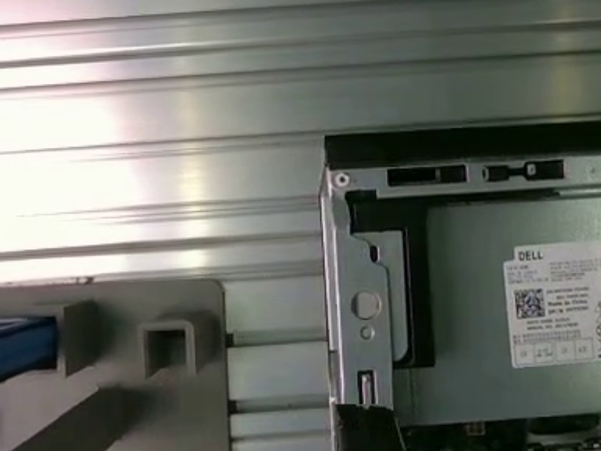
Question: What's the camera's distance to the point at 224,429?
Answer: 37.1 centimetres

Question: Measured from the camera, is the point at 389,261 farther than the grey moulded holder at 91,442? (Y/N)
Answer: N

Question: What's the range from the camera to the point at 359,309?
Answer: 20.4 centimetres

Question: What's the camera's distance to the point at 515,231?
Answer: 21.5 centimetres

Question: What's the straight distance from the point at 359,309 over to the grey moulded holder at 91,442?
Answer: 19.4 centimetres

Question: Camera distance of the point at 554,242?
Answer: 21.5 centimetres

